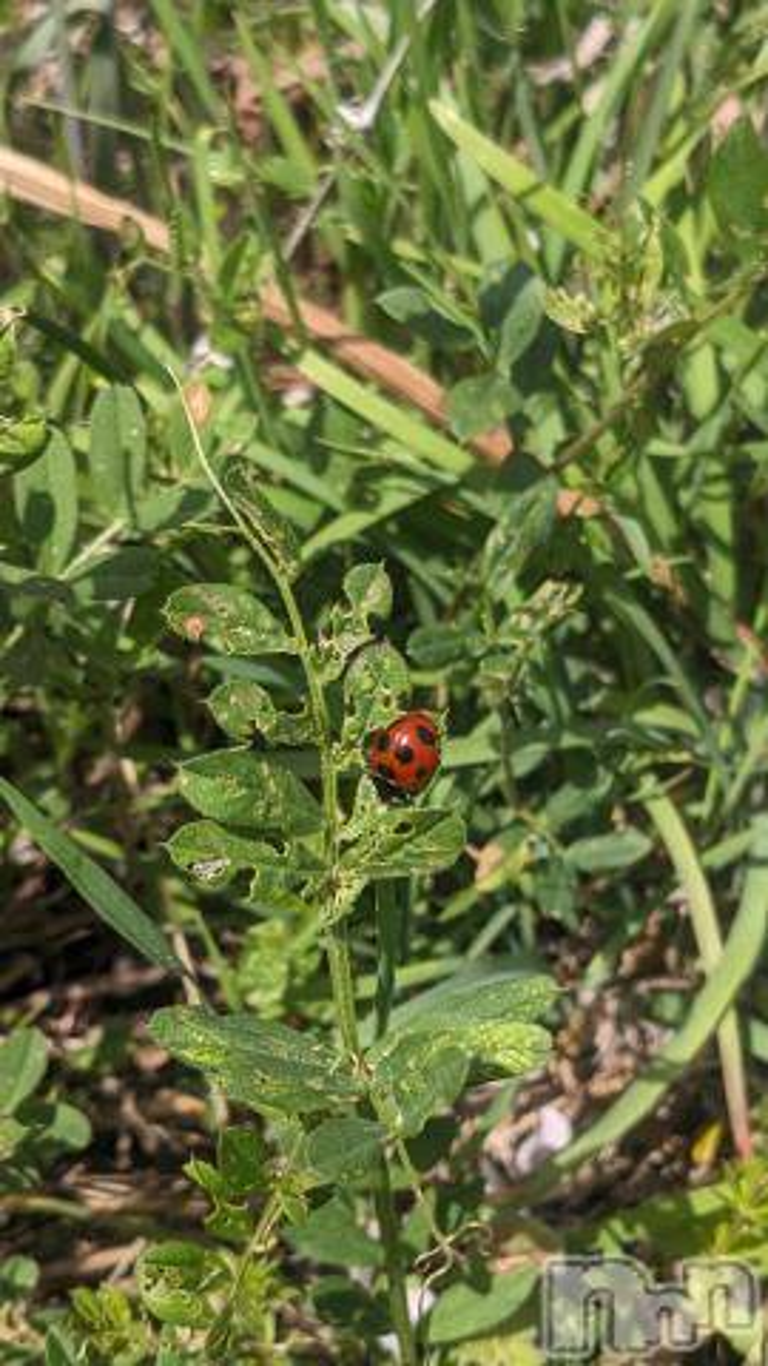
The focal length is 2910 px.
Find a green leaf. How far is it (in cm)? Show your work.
Position in the image: (257, 1060)
Opposite edges: (152, 1020), (354, 1097)
Span in the image = sqrt((354 - 152)^2 + (1097 - 1020)^2) = 216 px
Real span: about 1.7 cm
Depth = focal length * real span / span in the image = 2910 * 1.7 / 216 = 22.9 cm
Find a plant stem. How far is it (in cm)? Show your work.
Position in the image: (709, 960)
Opposite edges: (667, 798), (749, 1156)
Span in the image = sqrt((749 - 667)^2 + (1156 - 798)^2) = 367 px
Real span: about 3.7 cm
Depth = focal length * real span / span in the image = 2910 * 3.7 / 367 = 29.3 cm
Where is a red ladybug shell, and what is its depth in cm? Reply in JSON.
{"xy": [405, 752], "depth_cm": 24.3}
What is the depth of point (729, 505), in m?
0.303
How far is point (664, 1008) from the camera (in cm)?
30.9
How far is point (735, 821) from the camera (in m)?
0.305
